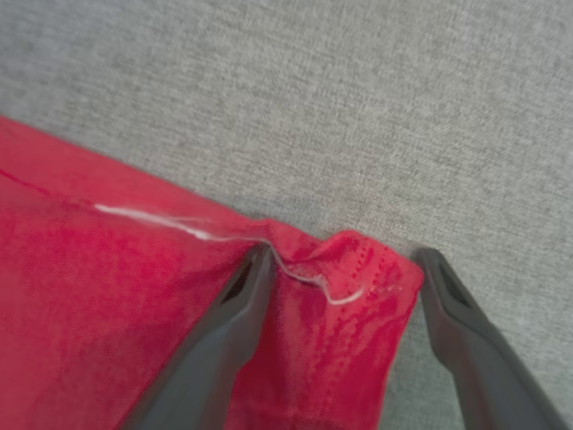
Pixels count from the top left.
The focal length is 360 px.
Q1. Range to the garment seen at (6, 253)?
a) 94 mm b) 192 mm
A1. a) 94 mm

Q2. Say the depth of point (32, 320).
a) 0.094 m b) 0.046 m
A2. a) 0.094 m

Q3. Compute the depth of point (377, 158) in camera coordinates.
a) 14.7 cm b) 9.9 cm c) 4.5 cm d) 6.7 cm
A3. b) 9.9 cm

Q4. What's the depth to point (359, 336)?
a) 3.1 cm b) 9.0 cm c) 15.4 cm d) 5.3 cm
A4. b) 9.0 cm

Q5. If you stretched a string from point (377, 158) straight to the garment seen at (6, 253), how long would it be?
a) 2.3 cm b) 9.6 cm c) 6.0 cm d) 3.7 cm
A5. b) 9.6 cm

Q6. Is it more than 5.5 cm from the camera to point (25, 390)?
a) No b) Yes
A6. b) Yes

